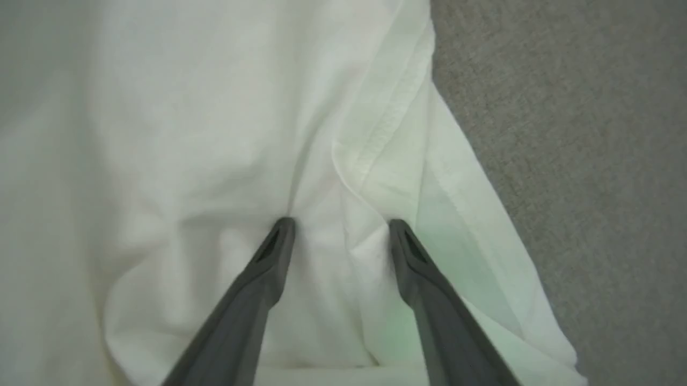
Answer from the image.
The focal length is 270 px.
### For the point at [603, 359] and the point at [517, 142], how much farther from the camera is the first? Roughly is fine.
2 cm.

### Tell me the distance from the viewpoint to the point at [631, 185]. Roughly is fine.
12 cm.

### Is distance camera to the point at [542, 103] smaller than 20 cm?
Yes.

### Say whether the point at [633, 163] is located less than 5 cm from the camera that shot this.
No.

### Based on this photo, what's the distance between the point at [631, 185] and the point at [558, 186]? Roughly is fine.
5 cm.

